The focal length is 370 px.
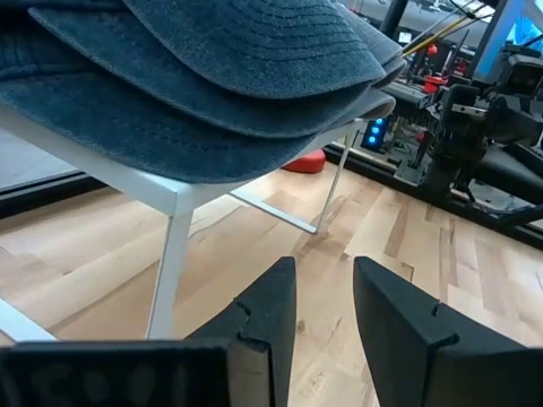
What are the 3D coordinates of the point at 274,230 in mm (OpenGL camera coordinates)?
(5, -34, -470)

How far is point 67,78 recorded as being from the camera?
0.166m

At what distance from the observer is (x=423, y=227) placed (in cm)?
61.1

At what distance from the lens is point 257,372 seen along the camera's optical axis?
5.2cm

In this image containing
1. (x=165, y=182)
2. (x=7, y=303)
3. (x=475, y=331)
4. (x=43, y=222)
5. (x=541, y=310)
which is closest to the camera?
(x=475, y=331)

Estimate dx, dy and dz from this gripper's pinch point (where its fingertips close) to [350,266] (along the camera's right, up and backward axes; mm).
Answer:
(79, -56, -329)

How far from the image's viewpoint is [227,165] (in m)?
0.170

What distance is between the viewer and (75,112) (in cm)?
16.2

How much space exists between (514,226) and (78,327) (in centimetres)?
81.5

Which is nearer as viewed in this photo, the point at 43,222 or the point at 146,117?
the point at 146,117

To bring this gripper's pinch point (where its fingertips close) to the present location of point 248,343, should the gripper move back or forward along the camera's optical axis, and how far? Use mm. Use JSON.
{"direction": "back", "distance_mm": 50}

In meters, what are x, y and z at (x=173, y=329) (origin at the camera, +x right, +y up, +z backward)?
(-0.072, -0.093, -0.272)

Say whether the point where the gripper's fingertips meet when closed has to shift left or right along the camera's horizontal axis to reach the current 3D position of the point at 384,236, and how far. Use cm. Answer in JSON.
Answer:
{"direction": "right", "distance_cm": 15.2}

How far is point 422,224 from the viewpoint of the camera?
0.625m

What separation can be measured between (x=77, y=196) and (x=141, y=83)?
0.974ft

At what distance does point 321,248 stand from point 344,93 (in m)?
0.296

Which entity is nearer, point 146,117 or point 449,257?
point 146,117

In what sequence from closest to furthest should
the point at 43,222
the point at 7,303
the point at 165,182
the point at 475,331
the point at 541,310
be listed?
the point at 475,331 < the point at 165,182 < the point at 7,303 < the point at 43,222 < the point at 541,310

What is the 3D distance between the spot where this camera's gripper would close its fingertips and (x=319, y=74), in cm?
10.5

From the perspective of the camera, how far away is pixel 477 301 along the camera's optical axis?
1.499 ft

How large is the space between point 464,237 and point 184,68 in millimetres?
615

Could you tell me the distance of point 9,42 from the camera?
0.165 metres

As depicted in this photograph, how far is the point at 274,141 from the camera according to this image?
0.594 ft

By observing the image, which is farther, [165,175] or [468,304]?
[468,304]

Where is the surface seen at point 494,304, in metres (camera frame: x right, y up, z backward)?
(0.296, -0.134, -0.463)

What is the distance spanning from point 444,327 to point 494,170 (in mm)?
1160
